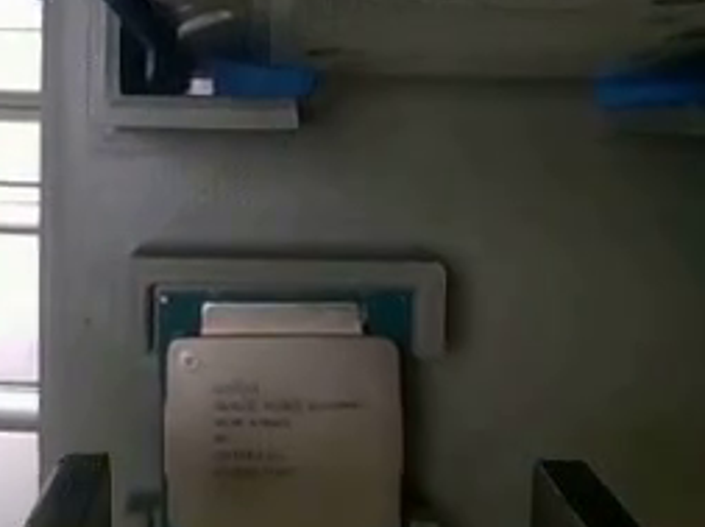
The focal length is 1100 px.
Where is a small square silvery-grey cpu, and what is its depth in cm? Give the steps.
Location: (282, 428)
Edges: (165, 440), (402, 440)
Size in the image = 402 - 165 = 237 px
True size ~ 4.2 cm
Distance = focal length * true size / size in the image = 1100 * 4.2 / 237 = 19.5 cm
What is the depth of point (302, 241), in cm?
20.7
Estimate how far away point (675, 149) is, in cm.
20.5
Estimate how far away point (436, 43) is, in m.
0.153
